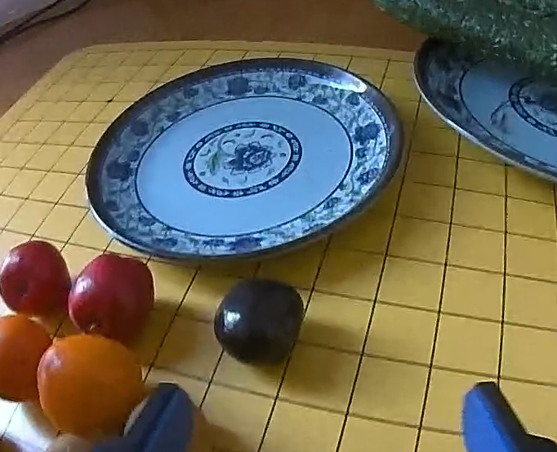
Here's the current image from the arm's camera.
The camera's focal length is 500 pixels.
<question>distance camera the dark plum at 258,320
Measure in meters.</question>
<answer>0.152 m</answer>
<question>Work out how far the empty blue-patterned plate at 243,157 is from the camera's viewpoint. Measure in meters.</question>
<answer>0.237 m</answer>
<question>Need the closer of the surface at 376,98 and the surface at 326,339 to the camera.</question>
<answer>The surface at 326,339</answer>
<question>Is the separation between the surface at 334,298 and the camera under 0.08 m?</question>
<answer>No</answer>
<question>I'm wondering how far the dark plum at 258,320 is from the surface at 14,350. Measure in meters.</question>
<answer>0.083 m</answer>
